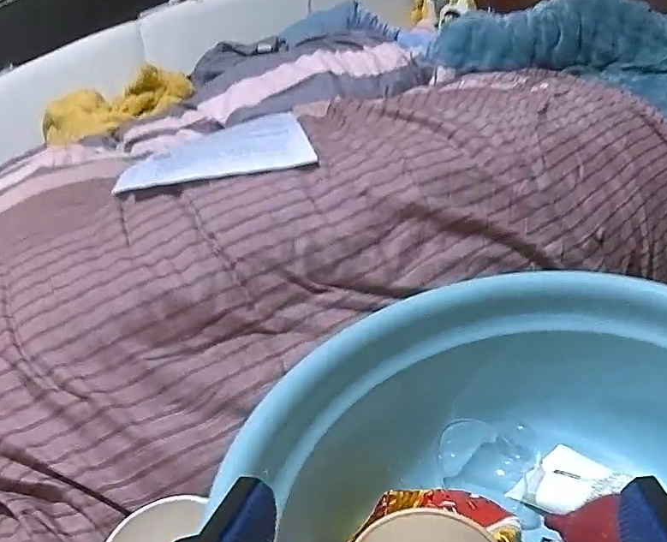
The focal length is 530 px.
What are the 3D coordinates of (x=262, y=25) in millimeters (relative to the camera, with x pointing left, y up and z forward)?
(325, 995, 1972)

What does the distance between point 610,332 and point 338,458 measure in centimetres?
15.1

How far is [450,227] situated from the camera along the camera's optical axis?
544 mm

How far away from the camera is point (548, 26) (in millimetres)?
1046

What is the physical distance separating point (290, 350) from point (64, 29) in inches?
73.77

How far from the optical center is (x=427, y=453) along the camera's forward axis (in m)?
0.26

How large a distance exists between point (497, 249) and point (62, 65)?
1761mm

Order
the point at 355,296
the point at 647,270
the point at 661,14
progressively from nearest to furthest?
the point at 355,296 → the point at 647,270 → the point at 661,14

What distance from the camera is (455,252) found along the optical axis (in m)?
0.53

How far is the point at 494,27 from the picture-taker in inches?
42.32

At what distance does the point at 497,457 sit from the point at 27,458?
0.37 metres

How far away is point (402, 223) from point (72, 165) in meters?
0.50

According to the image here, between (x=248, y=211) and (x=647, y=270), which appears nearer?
(x=248, y=211)

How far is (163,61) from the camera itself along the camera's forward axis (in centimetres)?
180.4

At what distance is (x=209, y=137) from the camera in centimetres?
69.0

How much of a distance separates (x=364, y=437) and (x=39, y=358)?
331 millimetres

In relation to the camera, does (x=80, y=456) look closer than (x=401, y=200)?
Yes

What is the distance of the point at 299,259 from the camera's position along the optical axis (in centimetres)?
50.5

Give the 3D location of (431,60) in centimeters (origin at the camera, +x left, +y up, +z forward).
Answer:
(-20.4, 49.2, 113.8)

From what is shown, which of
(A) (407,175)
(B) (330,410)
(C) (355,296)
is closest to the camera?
(B) (330,410)

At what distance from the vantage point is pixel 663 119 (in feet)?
2.58

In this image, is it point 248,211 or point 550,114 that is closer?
point 248,211

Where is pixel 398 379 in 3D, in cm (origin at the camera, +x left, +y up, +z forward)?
(-3.1, -5.3, 25.3)
